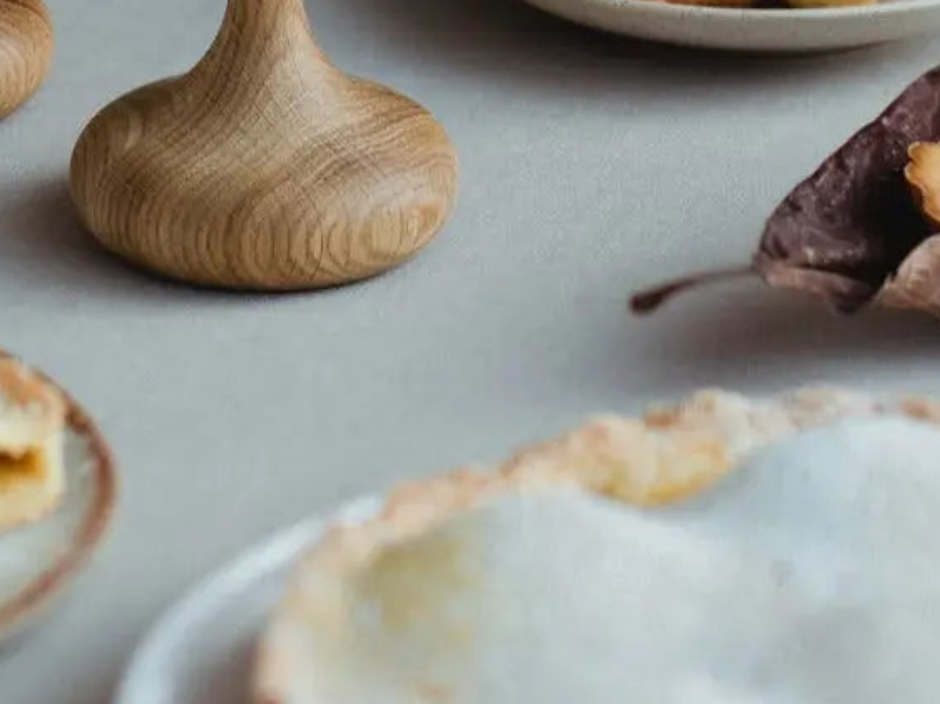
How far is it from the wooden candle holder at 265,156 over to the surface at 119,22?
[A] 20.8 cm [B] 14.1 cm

[A]

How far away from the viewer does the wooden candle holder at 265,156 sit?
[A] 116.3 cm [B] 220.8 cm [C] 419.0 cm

[A]

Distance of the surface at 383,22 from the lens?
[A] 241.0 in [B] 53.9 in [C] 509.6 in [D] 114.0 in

[B]

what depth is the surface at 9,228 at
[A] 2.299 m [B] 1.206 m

[B]

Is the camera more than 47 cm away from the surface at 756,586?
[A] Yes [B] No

[A]

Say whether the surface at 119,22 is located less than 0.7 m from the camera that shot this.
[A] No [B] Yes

[A]

